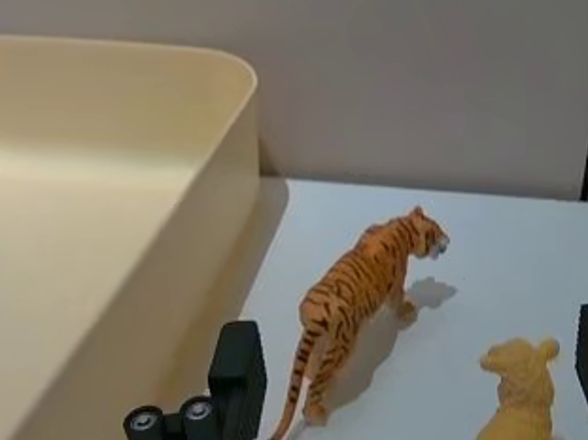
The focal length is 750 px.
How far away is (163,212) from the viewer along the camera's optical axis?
17.58 inches

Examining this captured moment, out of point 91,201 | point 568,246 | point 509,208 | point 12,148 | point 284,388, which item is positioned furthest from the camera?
point 12,148

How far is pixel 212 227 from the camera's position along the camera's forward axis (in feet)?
1.166

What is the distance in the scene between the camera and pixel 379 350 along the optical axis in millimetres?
350

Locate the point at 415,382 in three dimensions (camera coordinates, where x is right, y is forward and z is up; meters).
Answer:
(0.055, 0.334, -0.073)

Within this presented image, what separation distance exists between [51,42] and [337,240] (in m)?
0.206

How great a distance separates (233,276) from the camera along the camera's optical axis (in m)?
0.394

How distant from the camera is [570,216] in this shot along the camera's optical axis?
1.362 ft

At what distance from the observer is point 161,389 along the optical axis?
0.330 metres

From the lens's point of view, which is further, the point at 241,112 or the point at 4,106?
the point at 4,106

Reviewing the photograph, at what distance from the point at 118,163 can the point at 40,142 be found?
0.052 metres

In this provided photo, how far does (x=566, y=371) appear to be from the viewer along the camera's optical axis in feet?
1.083

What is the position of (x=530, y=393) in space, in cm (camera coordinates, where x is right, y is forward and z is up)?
(7.8, 24.1, -5.8)

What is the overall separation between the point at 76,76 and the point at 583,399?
33.6cm

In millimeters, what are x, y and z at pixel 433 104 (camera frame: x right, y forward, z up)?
(81, 421, 67)

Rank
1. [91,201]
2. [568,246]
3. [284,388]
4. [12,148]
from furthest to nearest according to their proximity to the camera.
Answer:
[12,148] → [91,201] → [568,246] → [284,388]

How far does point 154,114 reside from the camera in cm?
46.0

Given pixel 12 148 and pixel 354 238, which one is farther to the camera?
pixel 12 148

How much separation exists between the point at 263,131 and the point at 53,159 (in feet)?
0.438

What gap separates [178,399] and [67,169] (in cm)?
20.5

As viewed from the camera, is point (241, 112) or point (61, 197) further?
point (61, 197)

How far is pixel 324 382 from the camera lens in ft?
1.019

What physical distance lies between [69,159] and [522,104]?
280 millimetres
